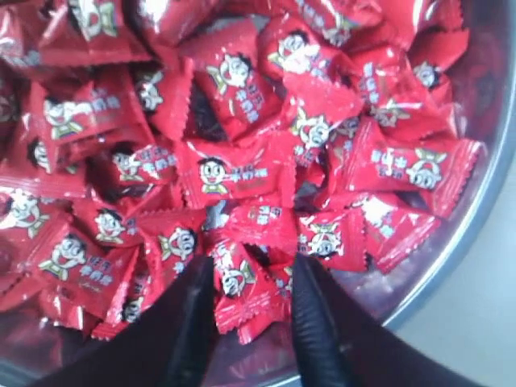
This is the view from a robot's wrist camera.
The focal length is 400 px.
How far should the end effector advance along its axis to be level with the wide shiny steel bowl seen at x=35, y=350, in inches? 0.7 inches
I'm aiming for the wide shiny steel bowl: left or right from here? left
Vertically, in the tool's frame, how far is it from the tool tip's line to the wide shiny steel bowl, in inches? down 1.6 inches
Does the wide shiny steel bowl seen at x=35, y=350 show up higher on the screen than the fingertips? no
